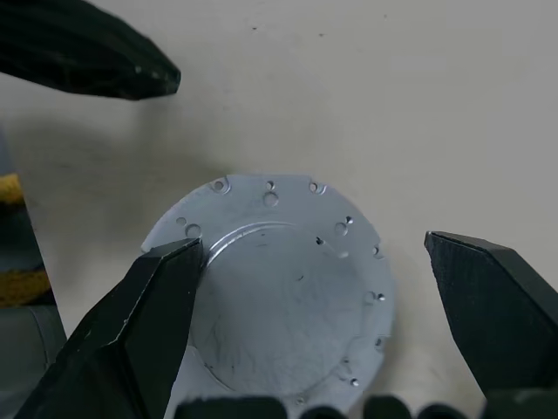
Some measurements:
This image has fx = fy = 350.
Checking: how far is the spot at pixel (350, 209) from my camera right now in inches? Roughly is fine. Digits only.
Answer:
4
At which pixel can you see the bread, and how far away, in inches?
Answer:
not in view
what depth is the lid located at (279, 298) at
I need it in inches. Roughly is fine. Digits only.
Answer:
4
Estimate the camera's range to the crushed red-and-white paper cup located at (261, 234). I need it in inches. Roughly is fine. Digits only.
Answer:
no crushed red-and-white paper cup visible
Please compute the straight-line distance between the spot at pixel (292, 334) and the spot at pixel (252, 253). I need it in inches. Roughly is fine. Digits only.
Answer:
1
